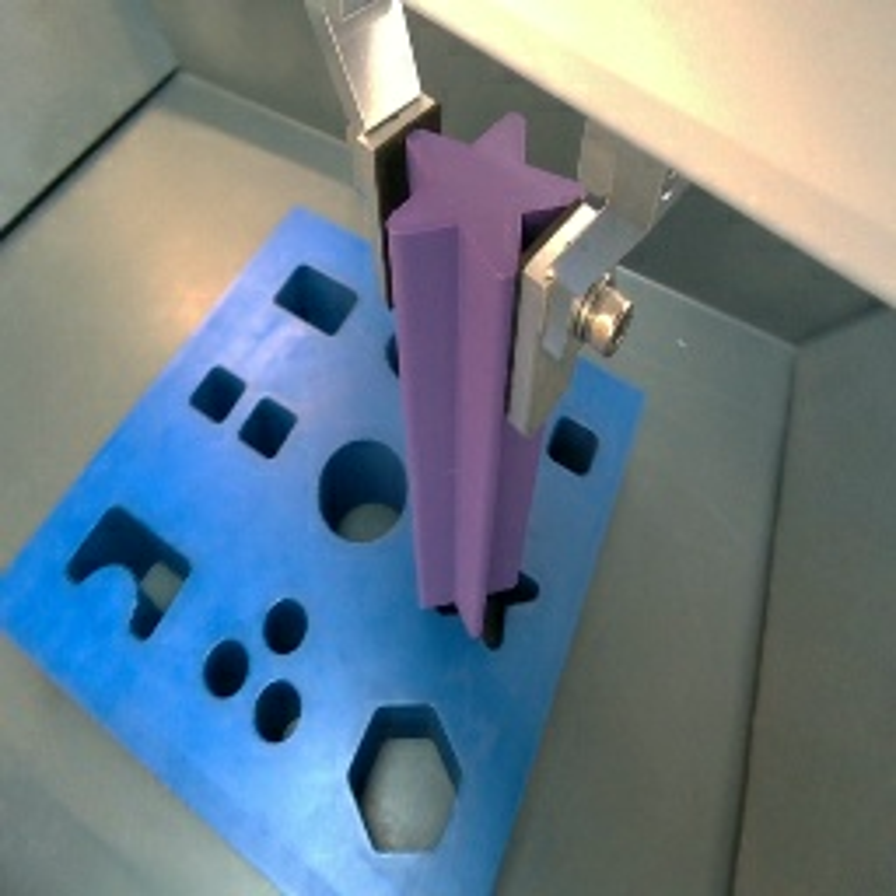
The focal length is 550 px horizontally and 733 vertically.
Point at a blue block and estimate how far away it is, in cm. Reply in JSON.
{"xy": [222, 498], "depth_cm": 25.8}
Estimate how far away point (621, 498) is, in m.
0.322
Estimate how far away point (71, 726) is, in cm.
26.1
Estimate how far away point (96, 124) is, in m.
0.445
